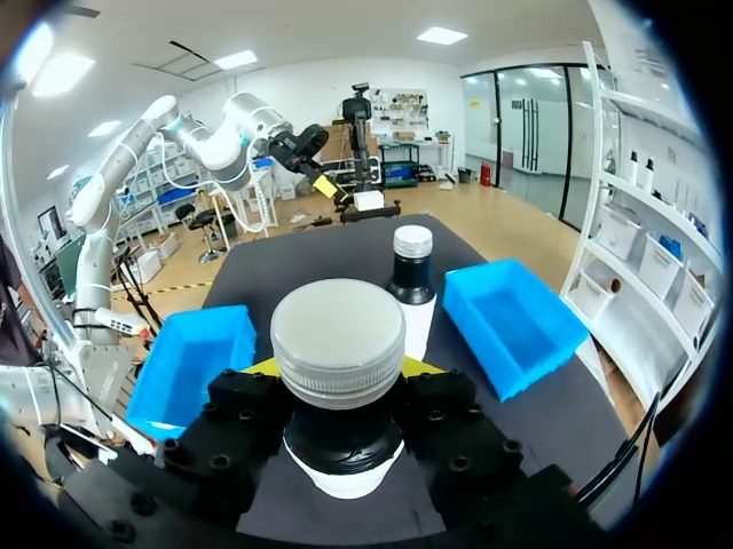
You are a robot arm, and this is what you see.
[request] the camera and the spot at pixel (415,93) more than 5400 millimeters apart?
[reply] nope
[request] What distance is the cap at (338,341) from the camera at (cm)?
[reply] It's roughly 7.0 centimeters from the lens.
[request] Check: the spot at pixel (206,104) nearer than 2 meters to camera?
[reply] nope
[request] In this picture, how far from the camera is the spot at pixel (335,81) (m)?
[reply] 3.264 meters.
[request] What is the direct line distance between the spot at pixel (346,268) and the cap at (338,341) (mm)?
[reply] Straight line: 493 millimeters.
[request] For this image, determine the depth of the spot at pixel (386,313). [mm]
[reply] Looks like 80 millimeters.
